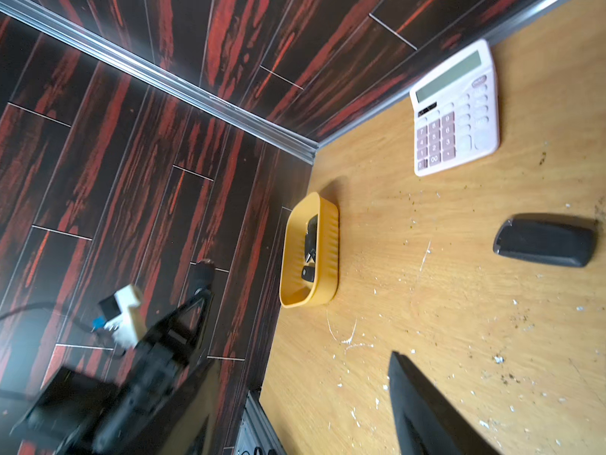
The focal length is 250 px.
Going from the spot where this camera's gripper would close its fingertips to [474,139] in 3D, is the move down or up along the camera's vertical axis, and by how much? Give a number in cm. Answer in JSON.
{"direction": "up", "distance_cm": 15.7}

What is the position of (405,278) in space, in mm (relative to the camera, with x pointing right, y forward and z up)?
(157, 391, -72)

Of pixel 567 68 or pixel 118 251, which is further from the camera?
pixel 118 251

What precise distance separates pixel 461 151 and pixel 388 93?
0.272 metres

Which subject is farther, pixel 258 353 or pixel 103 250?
pixel 258 353

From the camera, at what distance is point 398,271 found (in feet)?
1.336

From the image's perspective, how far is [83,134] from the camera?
60.1cm

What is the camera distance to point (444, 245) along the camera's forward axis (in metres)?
0.351

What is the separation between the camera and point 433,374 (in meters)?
0.319

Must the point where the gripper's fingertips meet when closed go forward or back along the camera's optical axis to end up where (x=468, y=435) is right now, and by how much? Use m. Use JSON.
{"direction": "back", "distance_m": 0.033}

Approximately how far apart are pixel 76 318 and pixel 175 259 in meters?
0.240

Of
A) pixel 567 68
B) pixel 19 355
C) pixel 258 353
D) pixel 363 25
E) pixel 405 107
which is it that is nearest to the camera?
pixel 567 68

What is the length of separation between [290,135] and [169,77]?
36.7 cm

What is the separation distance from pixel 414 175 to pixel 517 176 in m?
0.150

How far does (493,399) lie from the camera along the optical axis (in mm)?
262

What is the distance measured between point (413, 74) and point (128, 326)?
63.5 centimetres

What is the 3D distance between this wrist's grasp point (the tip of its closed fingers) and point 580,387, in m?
0.269

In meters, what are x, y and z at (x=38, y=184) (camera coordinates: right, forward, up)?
(-0.601, 0.560, 0.090)

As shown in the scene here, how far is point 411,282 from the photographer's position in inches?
15.02

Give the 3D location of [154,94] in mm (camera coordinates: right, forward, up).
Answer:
(-403, 674, 336)

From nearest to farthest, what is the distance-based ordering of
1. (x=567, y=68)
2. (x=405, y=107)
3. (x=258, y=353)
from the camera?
(x=567, y=68) < (x=405, y=107) < (x=258, y=353)

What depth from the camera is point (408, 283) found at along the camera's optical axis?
38.4 centimetres

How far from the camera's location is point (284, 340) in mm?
665

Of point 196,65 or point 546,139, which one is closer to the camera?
point 546,139

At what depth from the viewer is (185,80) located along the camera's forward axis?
0.686m

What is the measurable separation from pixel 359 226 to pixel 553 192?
0.296 meters

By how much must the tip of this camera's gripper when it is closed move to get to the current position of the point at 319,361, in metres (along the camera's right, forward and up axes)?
(0.035, 0.424, -0.205)
